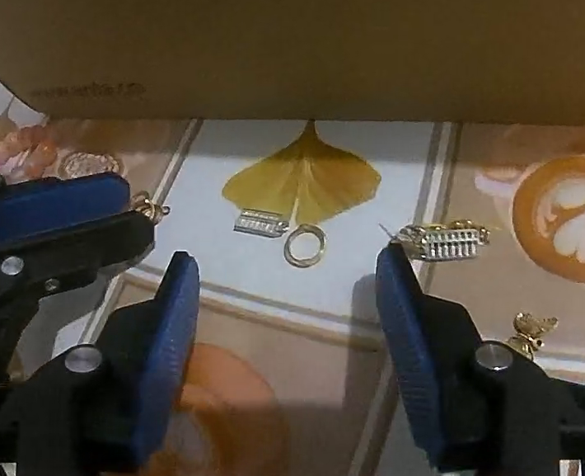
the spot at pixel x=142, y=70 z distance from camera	16.8cm
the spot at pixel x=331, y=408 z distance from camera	12.7cm
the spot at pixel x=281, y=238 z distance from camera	15.5cm
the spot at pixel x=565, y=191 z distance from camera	12.9cm
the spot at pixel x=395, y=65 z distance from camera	13.4cm
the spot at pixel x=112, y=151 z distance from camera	20.1cm
